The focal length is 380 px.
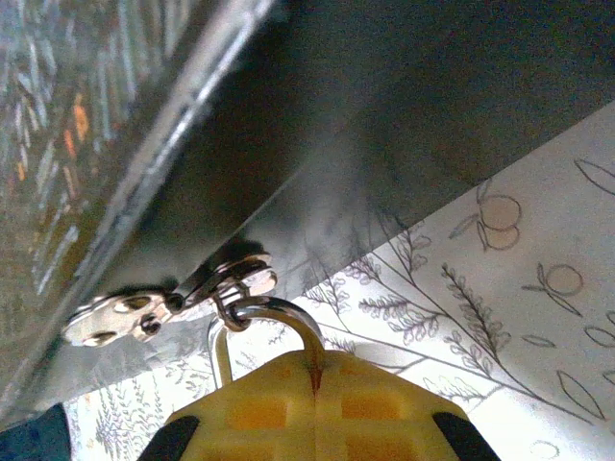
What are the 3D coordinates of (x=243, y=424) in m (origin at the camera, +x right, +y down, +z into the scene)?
(-0.013, 0.038, 0.072)

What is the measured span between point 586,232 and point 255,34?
0.270 feet

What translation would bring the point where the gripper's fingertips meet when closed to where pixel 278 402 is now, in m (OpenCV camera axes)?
(-0.007, -0.003, -0.022)

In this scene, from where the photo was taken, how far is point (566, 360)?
0.085 metres

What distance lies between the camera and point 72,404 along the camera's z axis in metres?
0.348

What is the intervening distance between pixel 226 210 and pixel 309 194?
0.014 metres

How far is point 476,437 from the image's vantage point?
5.7 centimetres

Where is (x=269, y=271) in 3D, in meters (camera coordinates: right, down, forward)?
(-0.009, 0.009, 0.086)

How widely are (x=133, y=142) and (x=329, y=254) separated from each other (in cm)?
6.5

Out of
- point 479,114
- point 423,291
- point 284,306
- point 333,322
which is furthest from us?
point 333,322

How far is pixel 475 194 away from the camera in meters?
0.096

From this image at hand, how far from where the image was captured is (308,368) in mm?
81

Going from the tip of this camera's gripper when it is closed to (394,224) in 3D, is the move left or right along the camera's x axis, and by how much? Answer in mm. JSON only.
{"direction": "right", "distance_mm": 21}

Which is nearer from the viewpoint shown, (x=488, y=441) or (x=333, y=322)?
(x=488, y=441)

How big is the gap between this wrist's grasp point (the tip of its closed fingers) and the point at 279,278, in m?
0.026

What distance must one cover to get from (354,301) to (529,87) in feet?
0.268

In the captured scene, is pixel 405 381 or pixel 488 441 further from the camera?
pixel 488 441

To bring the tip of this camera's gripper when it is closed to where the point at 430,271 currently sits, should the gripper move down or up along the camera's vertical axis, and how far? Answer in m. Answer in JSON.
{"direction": "up", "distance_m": 0.024}

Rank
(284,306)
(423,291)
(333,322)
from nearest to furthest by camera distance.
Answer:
(284,306) < (423,291) < (333,322)

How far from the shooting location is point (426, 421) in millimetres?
61

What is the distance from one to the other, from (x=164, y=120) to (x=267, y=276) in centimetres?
5.3

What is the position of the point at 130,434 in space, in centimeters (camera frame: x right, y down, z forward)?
(-12.6, 14.4, 26.0)

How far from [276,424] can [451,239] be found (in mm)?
63

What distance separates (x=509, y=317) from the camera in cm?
9.2

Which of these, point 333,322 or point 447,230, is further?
point 333,322

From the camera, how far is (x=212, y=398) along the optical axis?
0.230ft

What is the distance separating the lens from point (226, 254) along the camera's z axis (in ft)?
0.240
